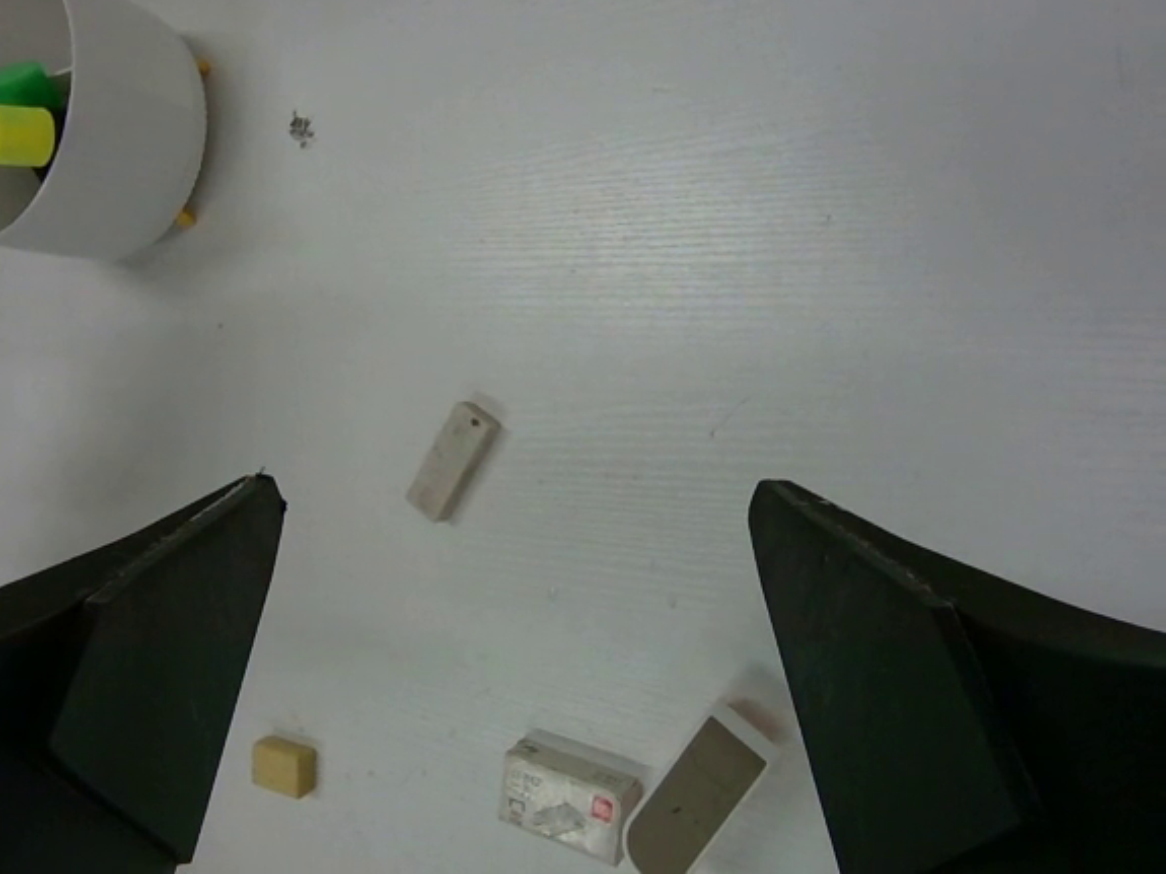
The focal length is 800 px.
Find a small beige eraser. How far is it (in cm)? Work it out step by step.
Position in the image: (284, 765)
Edge pixels: (283, 739), (283, 793)
Apparent size = 793 - 739 = 54 px
Actual size: about 2.6 cm
Distance from the camera = focal length * actual size / apparent size = 800 * 2.6 / 54 = 38.5 cm
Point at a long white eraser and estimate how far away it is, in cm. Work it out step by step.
Position in the image: (453, 459)
Edge pixels: (430, 448), (472, 473)
Apparent size = sqrt((472 - 430)^2 + (473 - 448)^2) = 49 px
Actual size: about 2.3 cm
Distance from the camera = focal length * actual size / apparent size = 800 * 2.3 / 49 = 37.6 cm
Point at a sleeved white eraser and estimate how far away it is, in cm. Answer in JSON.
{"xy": [570, 795], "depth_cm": 31.7}
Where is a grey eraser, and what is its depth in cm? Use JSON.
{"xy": [696, 799], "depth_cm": 27.3}
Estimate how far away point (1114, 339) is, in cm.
24.6
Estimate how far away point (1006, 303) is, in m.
0.261
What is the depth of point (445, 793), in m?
0.364
